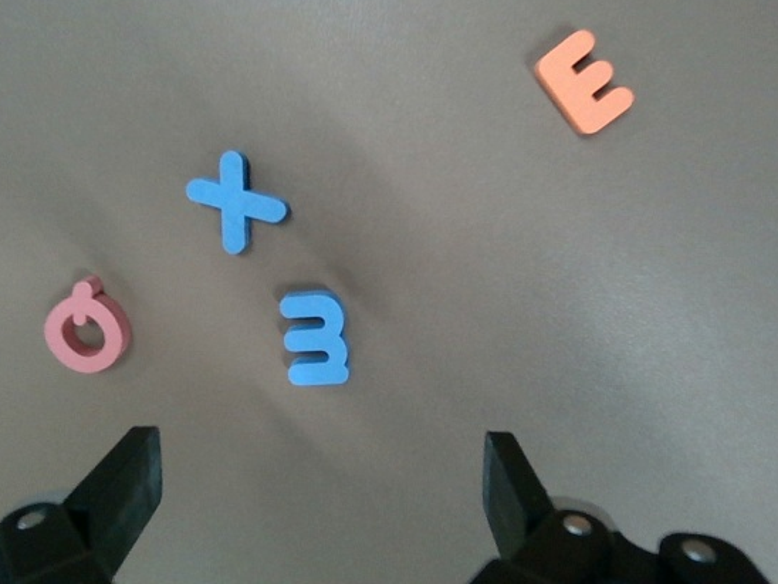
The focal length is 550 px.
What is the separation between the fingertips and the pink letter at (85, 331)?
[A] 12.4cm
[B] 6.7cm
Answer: A
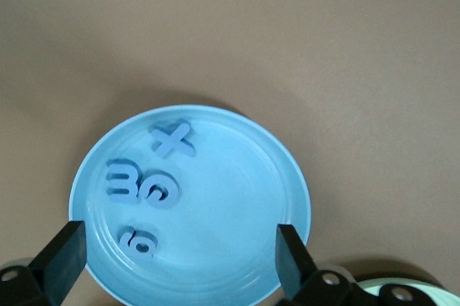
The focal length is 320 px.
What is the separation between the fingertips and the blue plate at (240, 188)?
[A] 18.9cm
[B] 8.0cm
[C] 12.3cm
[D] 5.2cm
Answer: C
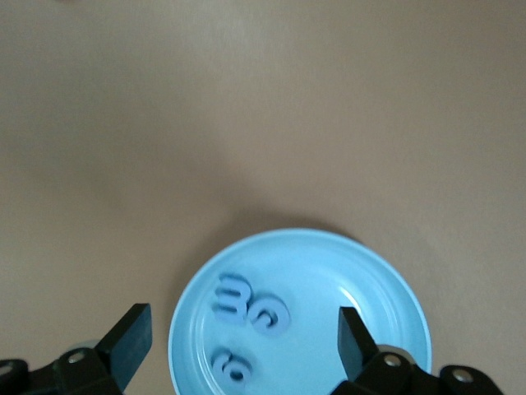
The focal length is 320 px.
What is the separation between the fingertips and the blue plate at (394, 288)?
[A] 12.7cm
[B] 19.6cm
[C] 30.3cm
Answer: A
